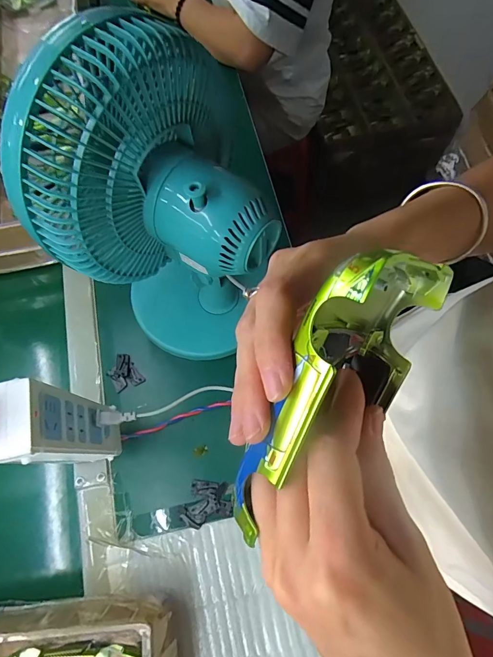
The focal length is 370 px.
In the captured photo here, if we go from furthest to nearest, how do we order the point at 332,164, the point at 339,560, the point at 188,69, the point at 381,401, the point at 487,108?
the point at 332,164 > the point at 487,108 > the point at 188,69 > the point at 381,401 > the point at 339,560

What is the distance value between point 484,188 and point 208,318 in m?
0.334

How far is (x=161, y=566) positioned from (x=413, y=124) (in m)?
1.393

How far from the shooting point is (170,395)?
493mm

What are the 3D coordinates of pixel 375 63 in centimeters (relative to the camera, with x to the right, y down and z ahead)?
(46.4, -96.1, 135.3)

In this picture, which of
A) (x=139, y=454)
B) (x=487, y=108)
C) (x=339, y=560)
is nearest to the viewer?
(x=339, y=560)

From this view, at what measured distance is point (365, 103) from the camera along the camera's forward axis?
1.285 metres

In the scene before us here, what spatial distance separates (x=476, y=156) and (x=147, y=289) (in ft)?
1.735

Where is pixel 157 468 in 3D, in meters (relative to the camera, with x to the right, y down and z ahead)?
(-0.110, 0.172, 0.456)

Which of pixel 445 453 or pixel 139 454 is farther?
pixel 139 454

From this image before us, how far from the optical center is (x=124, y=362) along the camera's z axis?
19.64 inches

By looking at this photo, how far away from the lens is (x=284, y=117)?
2.998 feet

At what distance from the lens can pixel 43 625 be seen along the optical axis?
1.071 feet

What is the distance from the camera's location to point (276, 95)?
0.867m

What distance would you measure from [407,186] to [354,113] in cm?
30.9

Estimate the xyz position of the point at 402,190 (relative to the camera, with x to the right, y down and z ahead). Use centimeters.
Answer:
(54.5, -48.4, 131.7)

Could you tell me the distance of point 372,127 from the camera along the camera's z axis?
122.3cm

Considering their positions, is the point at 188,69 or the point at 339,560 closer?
the point at 339,560

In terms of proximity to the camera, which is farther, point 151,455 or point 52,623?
point 151,455

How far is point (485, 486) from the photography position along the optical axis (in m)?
0.209

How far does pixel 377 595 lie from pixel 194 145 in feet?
1.120

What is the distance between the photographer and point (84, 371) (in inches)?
19.27

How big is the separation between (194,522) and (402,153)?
4.243ft
